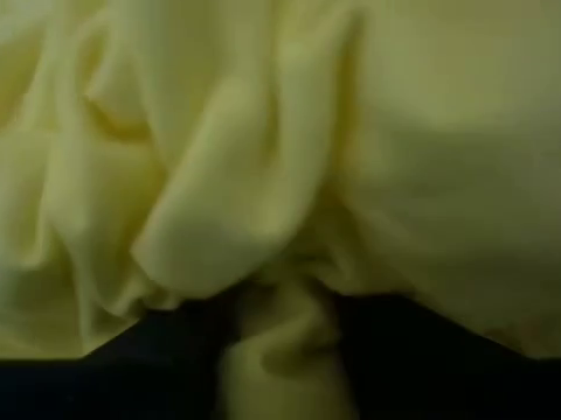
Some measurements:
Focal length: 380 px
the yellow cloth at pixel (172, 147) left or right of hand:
left
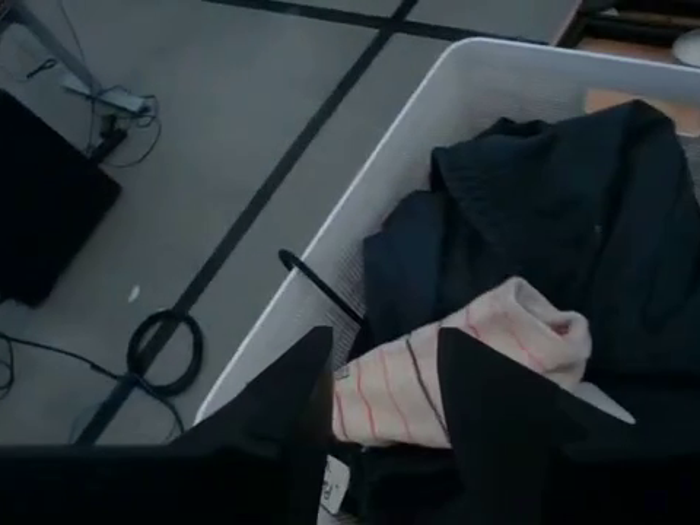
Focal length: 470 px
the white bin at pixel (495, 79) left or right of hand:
right
